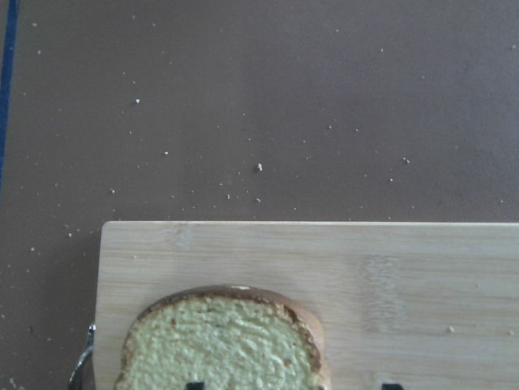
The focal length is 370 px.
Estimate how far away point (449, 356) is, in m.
0.183
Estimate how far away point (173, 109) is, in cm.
24.8
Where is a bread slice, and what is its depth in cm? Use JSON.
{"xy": [228, 337], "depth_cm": 18.4}
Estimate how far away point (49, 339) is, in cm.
24.3
